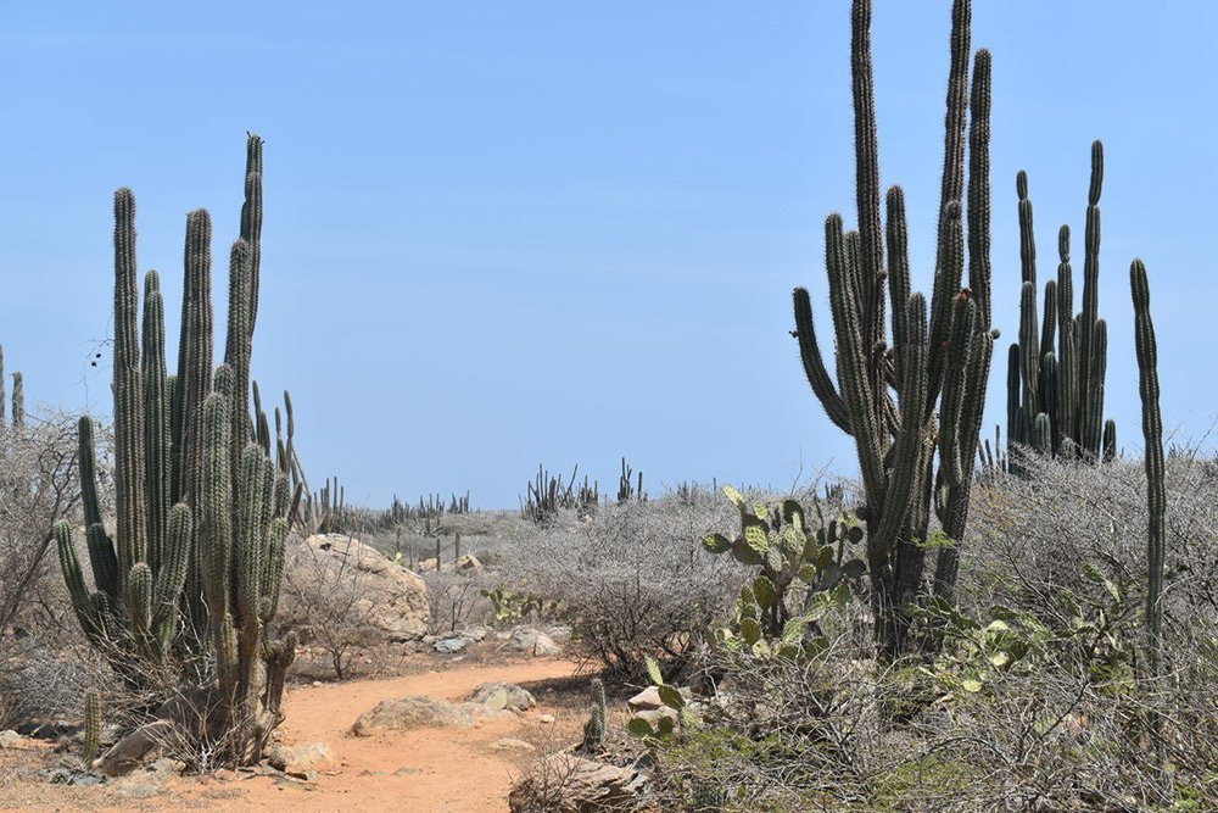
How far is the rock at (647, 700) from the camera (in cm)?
1058.6
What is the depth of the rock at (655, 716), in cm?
1025.8
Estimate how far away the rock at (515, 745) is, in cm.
1127.3
